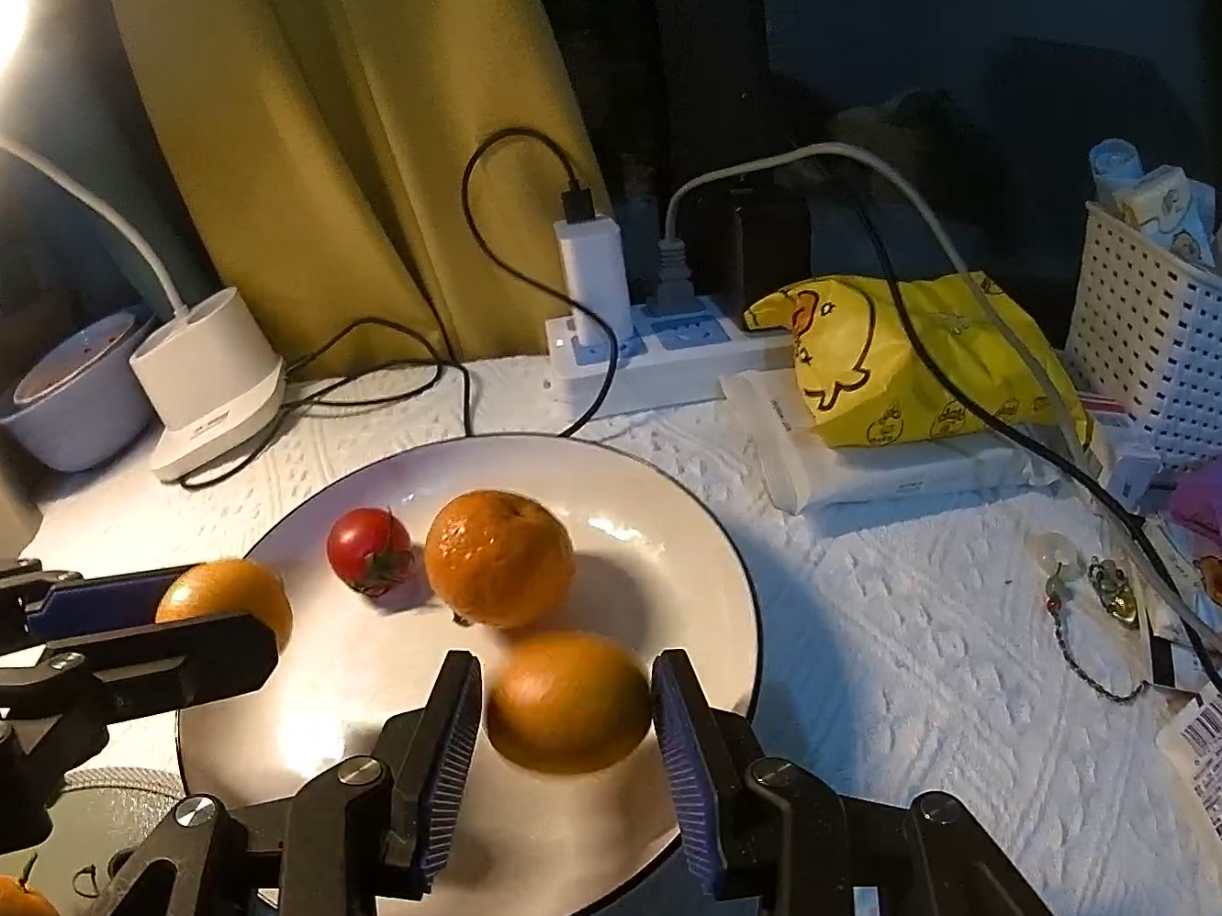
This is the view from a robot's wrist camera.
Edge to edge, the orange near (498, 556) spans 4 centimetres.
Between the white plate near (544, 846) and the red tomato near (371, 552), the lens is nearest to the white plate.
The orange near (498, 556) lies at roughly 15 centimetres from the camera.
